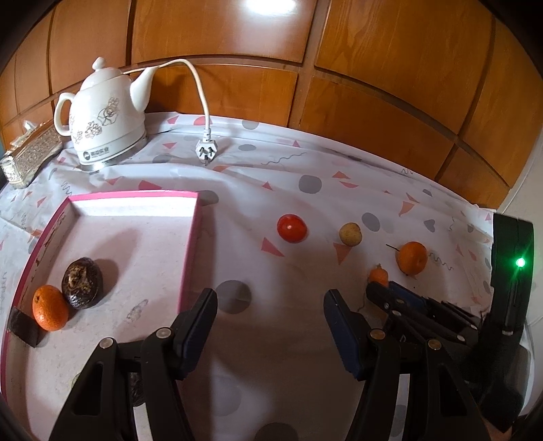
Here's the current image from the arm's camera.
The spot at 345,259 closer than the spot at 125,303?
a) Yes
b) No
b
Is the spot at 148,308 farther from the camera than the spot at 197,217?
a) Yes
b) No
b
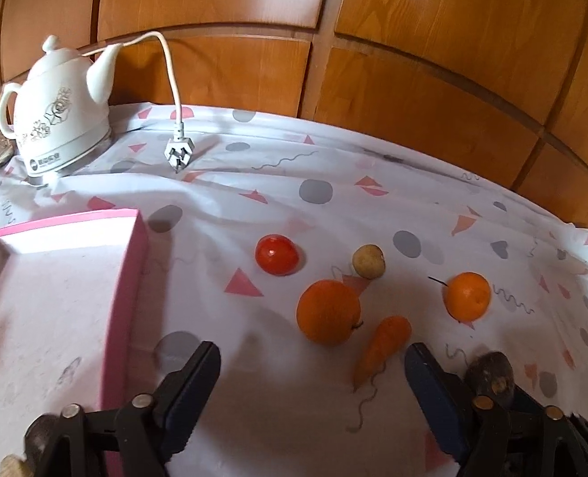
The spot at 232,105 closer than the spot at 195,183?
a) Yes
b) No
b
Is the spot at 205,167 farther from the camera than the spot at 205,210?
a) No
b) Yes
b
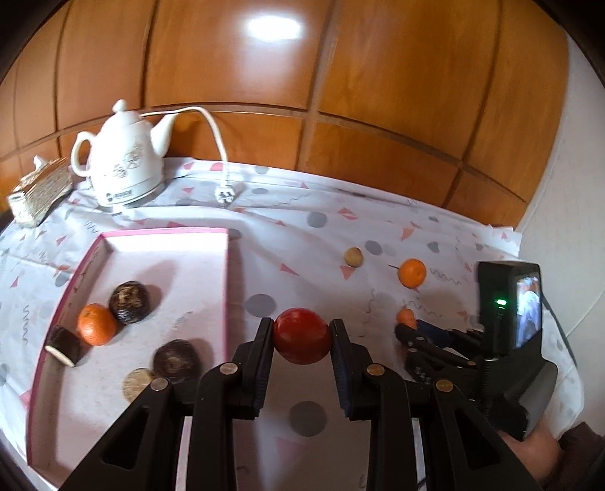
The spot at 309,195 closer than the spot at 199,390?
a) Yes
b) No
b
Is the spot at 492,270 farther from the camera than the spot at 451,220?
a) No
b) Yes
a
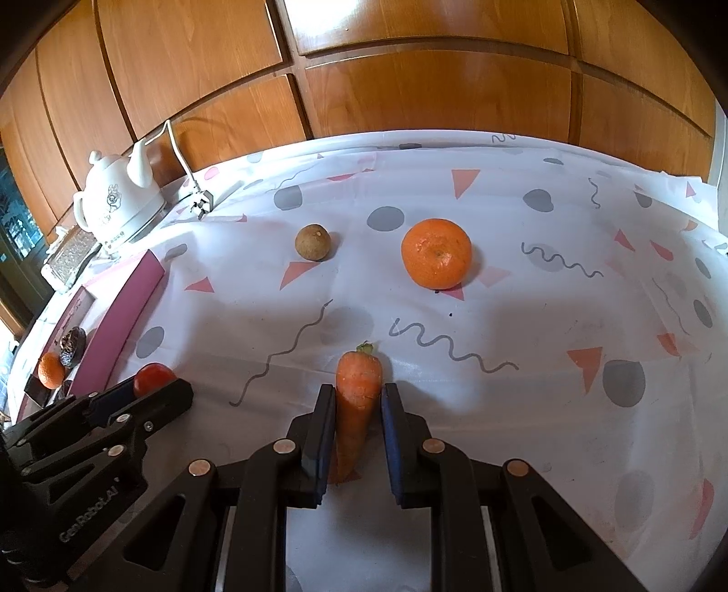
The spot at 442,426 closer than the spot at 207,361?
a) Yes
b) No
a
Is the spot at 391,104 farther from the camera than the spot at 346,396?
a) Yes
b) No
a
